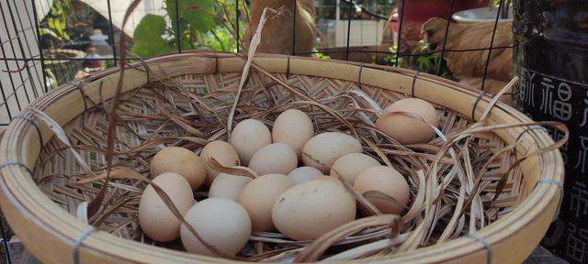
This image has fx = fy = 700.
the egg at pixel (312, 209) - width (metres):
0.044
longest extent of the egg at pixel (312, 209) (metres):
0.065
the brown chicken at pixel (474, 59) depth from viewpoint (metres):
1.152
